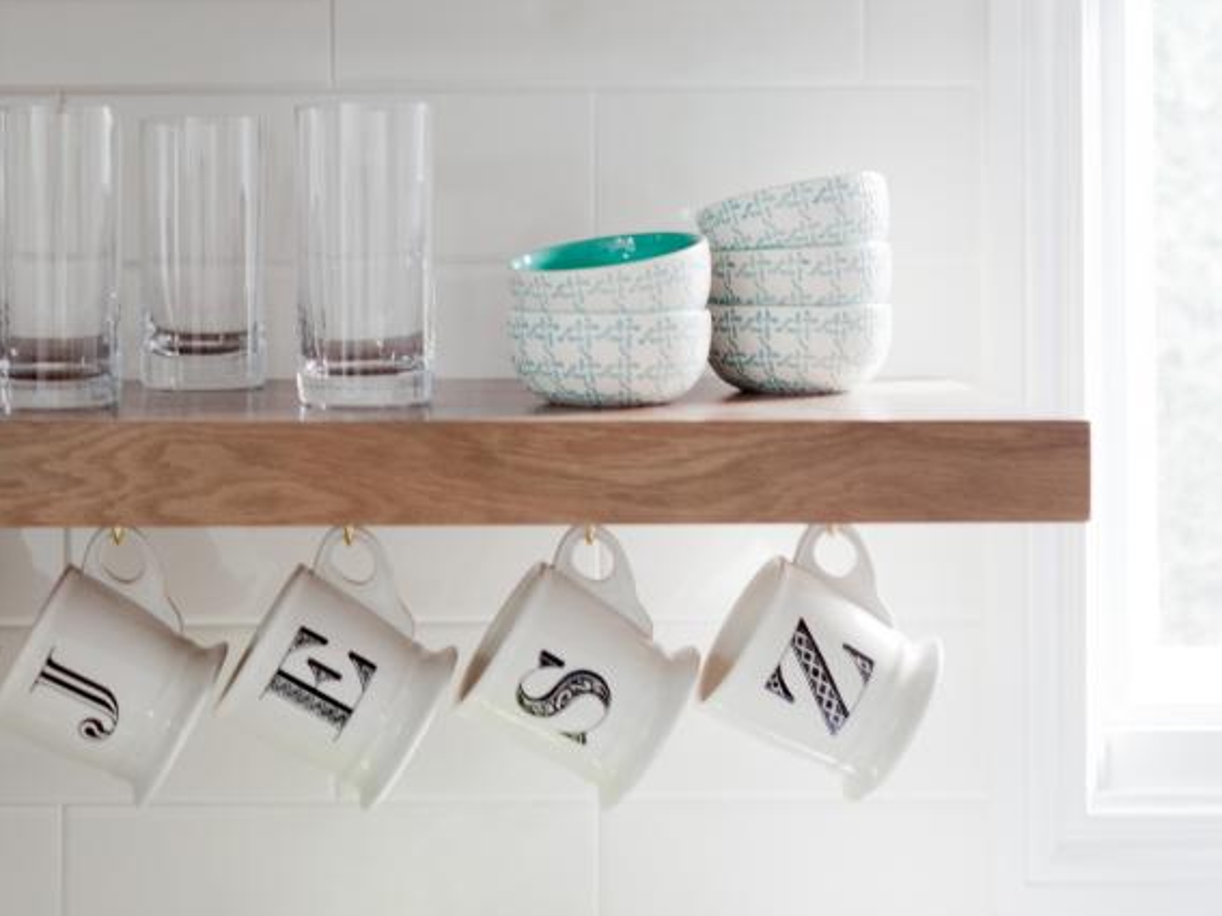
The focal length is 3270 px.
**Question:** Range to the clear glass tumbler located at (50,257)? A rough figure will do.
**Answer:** The clear glass tumbler located at (50,257) sits 1.60 meters from the camera.

